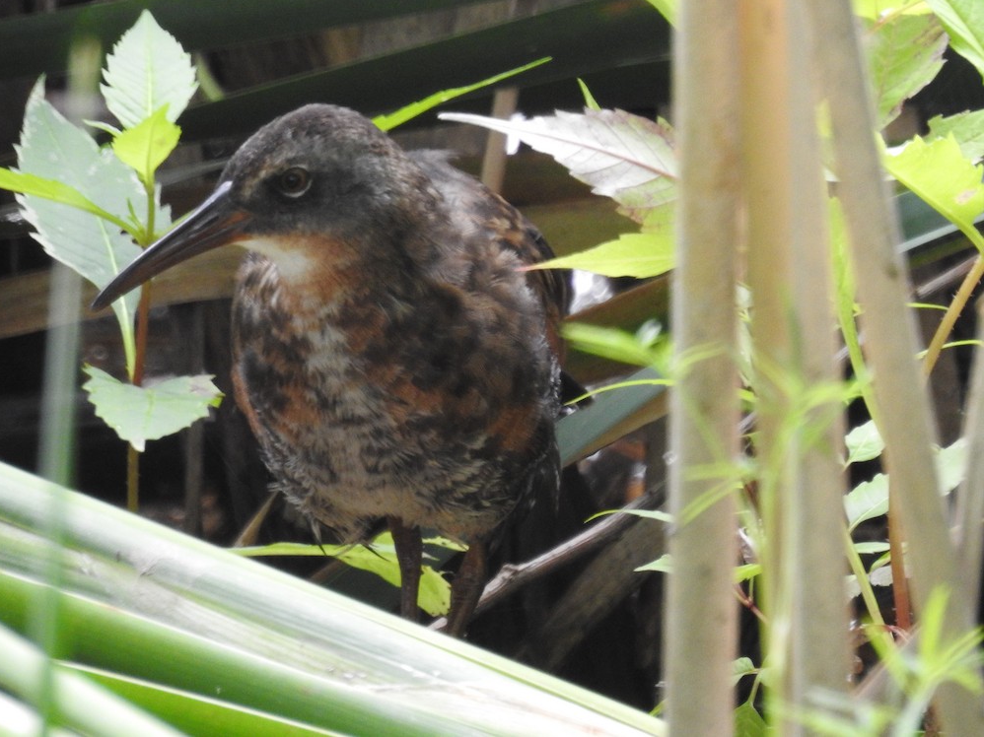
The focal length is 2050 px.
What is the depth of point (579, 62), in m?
0.54
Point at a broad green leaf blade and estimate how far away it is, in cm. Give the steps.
Position in the image: (96, 185)
Opposite edges: (34, 88), (131, 360)
Apparent size = √((131 - 34)² + (360 - 88)²) = 289 px
Real size ≈ 6.0 cm
Distance = focal length · real size / apparent size = 2050 · 6.0 / 289 = 42.6 cm
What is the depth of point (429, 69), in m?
0.54
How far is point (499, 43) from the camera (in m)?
0.53
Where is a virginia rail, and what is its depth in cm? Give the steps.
Position in the image: (385, 336)
Opposite edges: (274, 123), (483, 581)
Apparent size = √((483 - 274)² + (581 - 123)²) = 503 px
Real size ≈ 12.2 cm
Distance = focal length · real size / apparent size = 2050 · 12.2 / 503 = 49.7 cm
